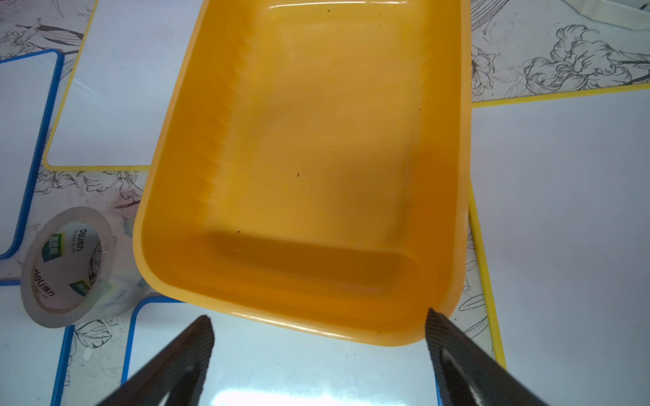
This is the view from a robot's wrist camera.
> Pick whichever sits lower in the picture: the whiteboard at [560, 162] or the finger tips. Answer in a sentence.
The finger tips are lower in the picture.
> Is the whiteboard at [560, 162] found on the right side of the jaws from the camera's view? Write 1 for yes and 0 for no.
1
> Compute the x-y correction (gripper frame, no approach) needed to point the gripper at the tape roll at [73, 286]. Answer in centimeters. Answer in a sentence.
Aligning the claw with the tape roll at [73, 286] in the tool frame takes 26.5 cm to the left and 10.0 cm down.
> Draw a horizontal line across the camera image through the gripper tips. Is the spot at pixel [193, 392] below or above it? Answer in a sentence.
In the camera image, the spot at pixel [193, 392] is below the gripper tips.
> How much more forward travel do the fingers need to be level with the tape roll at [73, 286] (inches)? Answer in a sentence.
The fingertips would come level with the tape roll at [73, 286] after a forward move of 4.5 in.
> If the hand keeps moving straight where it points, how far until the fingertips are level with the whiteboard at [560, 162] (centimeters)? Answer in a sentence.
Along the tool axis, the whiteboard at [560, 162] sits beyond the tool tip by 14.7 cm.
